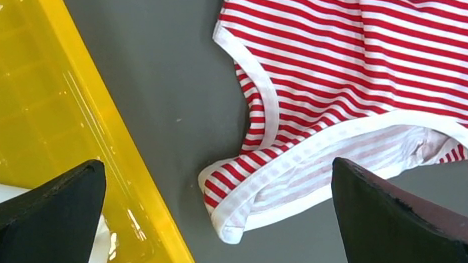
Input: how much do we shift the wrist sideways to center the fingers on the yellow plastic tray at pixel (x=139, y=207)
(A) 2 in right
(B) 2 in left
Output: B
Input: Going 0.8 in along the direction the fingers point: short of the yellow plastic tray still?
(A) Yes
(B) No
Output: A
